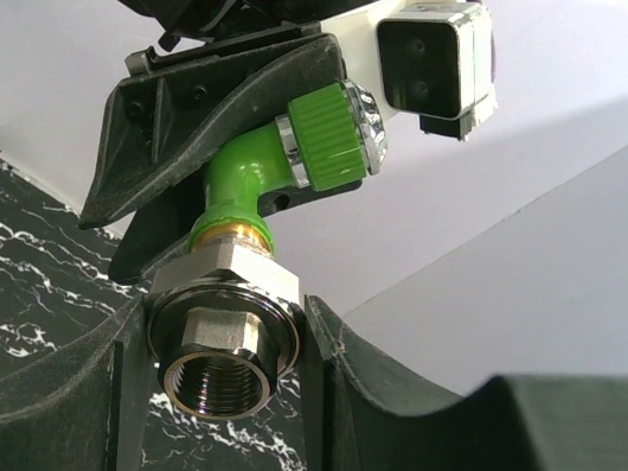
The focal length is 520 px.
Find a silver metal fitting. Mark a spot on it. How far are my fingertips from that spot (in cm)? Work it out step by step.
Where the fingertips would meet: pixel (226, 306), depth ~ 14.9 cm
Silver metal fitting: pixel (225, 319), depth ~ 11.8 cm
Forward = object depth - fingertip depth = 11.8 - 14.9 = -3.1 cm
Right of the fingertips ~ 0.1 cm
Down from the fingertips ~ 0.0 cm
Total distance = sqrt(forward**2 + right**2 + down**2) = sqrt((-3.1)**2 + 0.1**2 + 0.0**2) = 3.1 cm
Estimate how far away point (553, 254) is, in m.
0.828
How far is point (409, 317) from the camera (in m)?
0.967
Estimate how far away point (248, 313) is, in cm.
12.0
